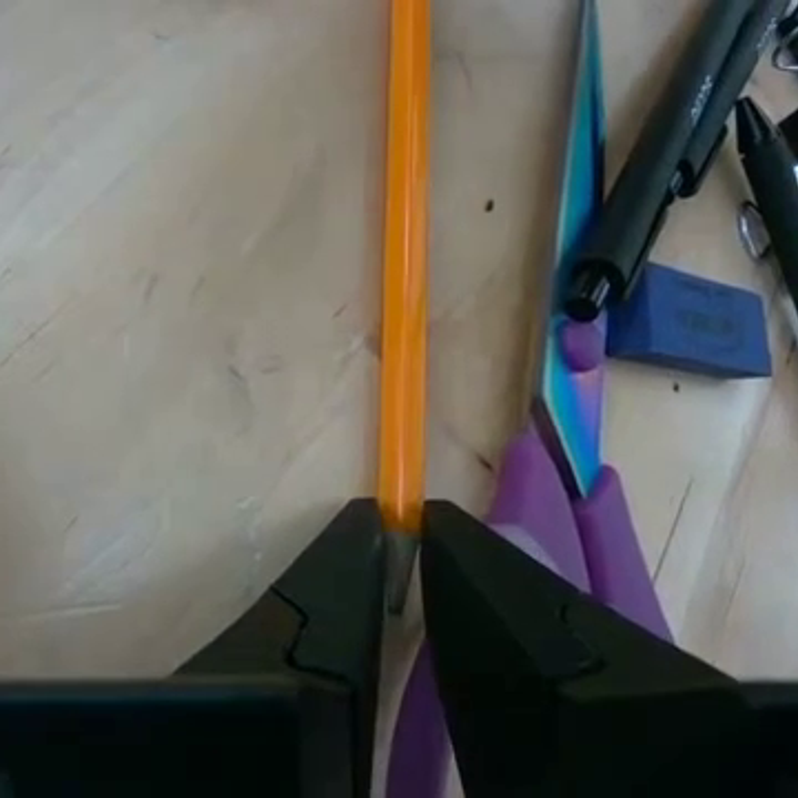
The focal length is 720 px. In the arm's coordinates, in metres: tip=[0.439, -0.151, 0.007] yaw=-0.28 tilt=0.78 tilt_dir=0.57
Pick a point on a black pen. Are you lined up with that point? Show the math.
Black pen: pixel (768, 162)
Going straight down, the gripper lands at: (371, 531)
Gap right in the picture ~ 0.114 m
Gap up in the picture ~ 0.093 m
Picture right, in the arm's axes = (cos(yaw), sin(yaw)) = (cos(-0.28), sin(-0.28)) = (0.961, -0.276)
Picture up, in the arm's axes = (-sin(yaw), cos(yaw)) = (0.276, 0.961)
Move = gap right * picture right + gap up * picture up = 0.114 * (0.961, -0.276) + 0.093 * (0.276, 0.961) = (0.135, 0.058) m
New position = tip + move = (0.439, -0.151) + (0.135, 0.058) = (0.574, -0.093) m
Distance to move = sqrt(0.135**2 + 0.058**2) = 0.147 m
Lined up (within 0.02 m)? 0.147 >= 0.02, so no
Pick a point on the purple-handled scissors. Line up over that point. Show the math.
Purple-handled scissors: pixel (557, 513)
Going straight down, the gripper lands at: (371, 531)
Gap right in the picture ~ 0.033 m
Gap up in the picture ~ 0.003 m
Picture right, in the arm's axes = (cos(yaw), sin(yaw)) = (cos(-0.28), sin(-0.28)) = (0.961, -0.276)
Picture up, in the arm's axes = (-sin(yaw), cos(yaw)) = (0.276, 0.961)
Move = gap right * picture right + gap up * picture up = 0.033 * (0.961, -0.276) + 0.003 * (0.276, 0.961) = (0.033, -0.006) m
New position = tip + move = (0.439, -0.151) + (0.033, -0.006) = (0.472, -0.157) m
Distance to move = sqrt(0.033**2 + (-0.006)**2) = 0.034 m
Lined up to begin with (within 0.02 m)? 0.034 >= 0.02, so no
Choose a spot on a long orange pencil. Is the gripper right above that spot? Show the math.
Long orange pencil: pixel (408, 85)
Going straight down, the gripper lands at: (371, 531)
Gap right in the picture ~ 0.005 m
Gap up in the picture ~ 0.078 m
Picture right, in the arm's axes = (cos(yaw), sin(yaw)) = (cos(-0.28), sin(-0.28)) = (0.961, -0.276)
Picture up, in the arm's axes = (-sin(yaw), cos(yaw)) = (0.276, 0.961)
Move = gap right * picture right + gap up * picture up = 0.005 * (0.961, -0.276) + 0.078 * (0.276, 0.961) = (0.026, 0.074) m
New position = tip + move = (0.439, -0.151) + (0.026, 0.074) = (0.465, -0.077) m
Distance to move = sqrt(0.026**2 + 0.074**2) = 0.078 m
Lined up (within 0.02 m)? 0.078 >= 0.02, so no
